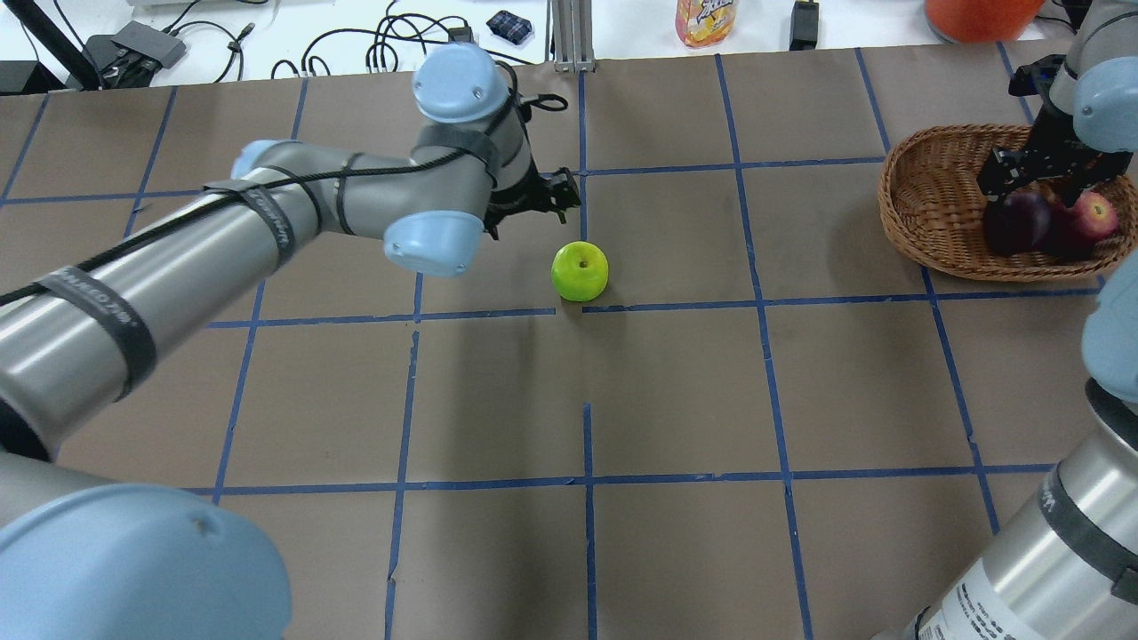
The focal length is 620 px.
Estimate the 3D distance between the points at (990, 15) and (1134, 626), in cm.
109.4
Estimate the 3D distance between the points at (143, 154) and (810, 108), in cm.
111.6
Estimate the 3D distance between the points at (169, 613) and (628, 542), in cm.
60.4
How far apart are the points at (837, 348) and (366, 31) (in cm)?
106.7
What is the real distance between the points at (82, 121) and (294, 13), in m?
0.45
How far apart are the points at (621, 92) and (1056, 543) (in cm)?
88.1
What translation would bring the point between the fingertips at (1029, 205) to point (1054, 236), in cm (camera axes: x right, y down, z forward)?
4.8, 3.9, 1.8
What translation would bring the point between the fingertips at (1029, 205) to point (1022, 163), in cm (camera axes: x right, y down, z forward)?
-5.8, -3.9, -6.9
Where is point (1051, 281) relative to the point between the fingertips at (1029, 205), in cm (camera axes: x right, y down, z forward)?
3.1, 10.0, 0.3
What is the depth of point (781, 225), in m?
0.93
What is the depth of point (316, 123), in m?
1.05
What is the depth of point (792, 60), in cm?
105.7
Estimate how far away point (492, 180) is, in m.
0.54
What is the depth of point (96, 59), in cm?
119.0
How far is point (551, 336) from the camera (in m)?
0.87
